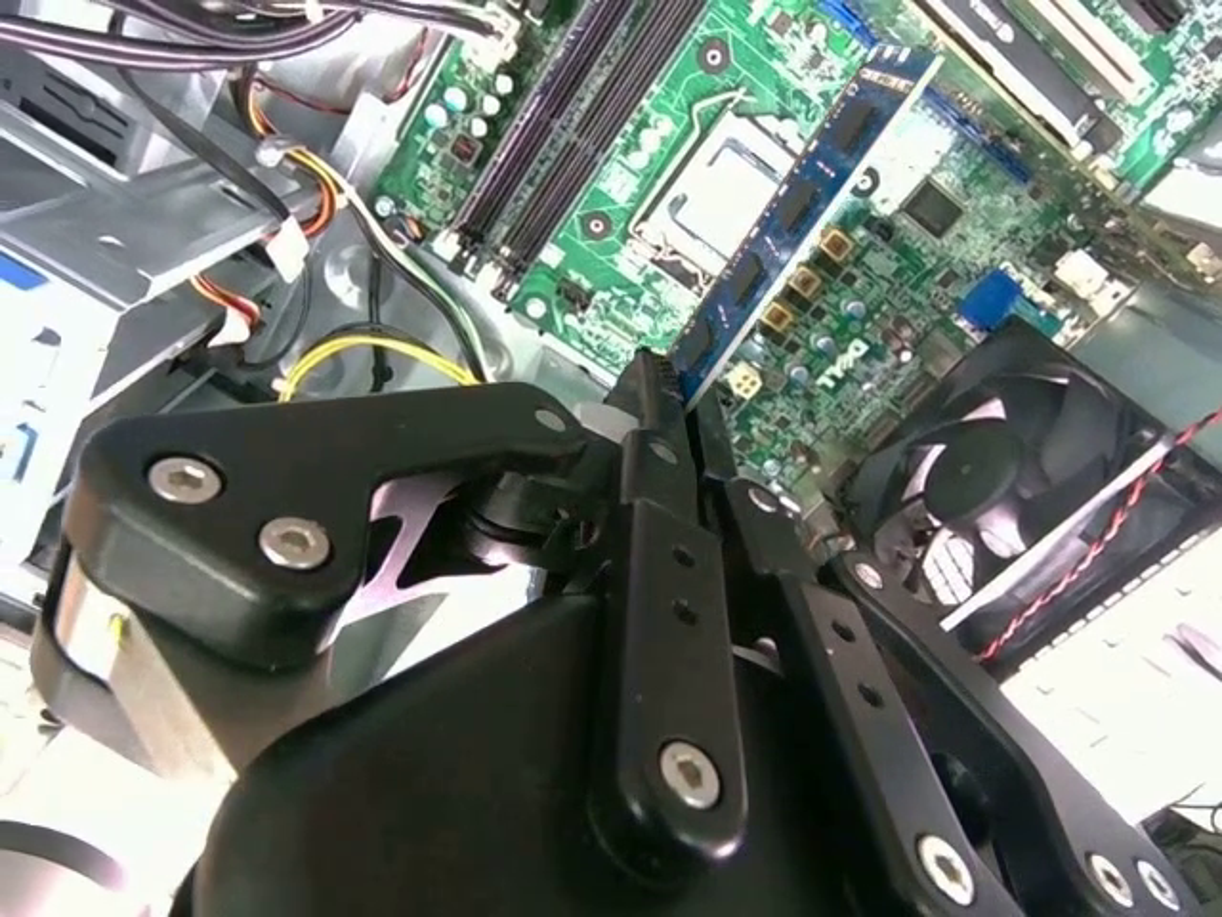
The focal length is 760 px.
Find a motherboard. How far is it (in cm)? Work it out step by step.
Location: (608, 172)
Edge pixels: (438, 255), (1184, 255)
Size in pixels = 1184 - 438 = 746 px
Real size ≈ 26.5 cm
Distance = focal length × real size / size in pixels = 760 × 26.5 / 746 = 27.0 cm
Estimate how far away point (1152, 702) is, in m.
0.44
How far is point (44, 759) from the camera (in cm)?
40.3
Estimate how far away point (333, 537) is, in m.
0.08
